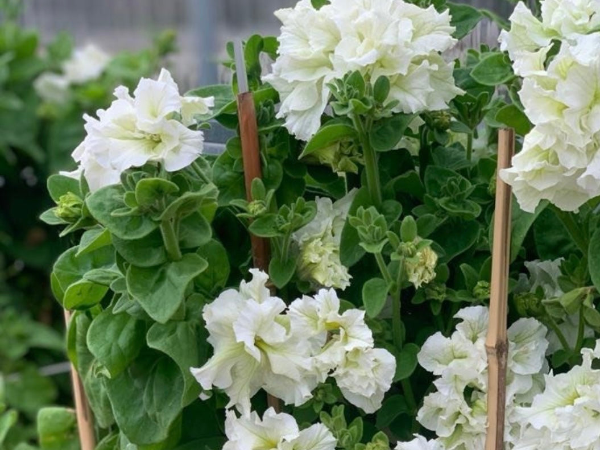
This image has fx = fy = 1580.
In this image, the depth of the blooming white flower cluster at (292, 348) is roughly 1059 mm.
For the plant stem at (369, 162) versus point (578, 117), the deeper object is the plant stem at (369, 162).
Measured from the camera, the flower bud at (421, 267) is 1059 mm away.
Point (535, 375) has a depth from the camera of 1086 mm.
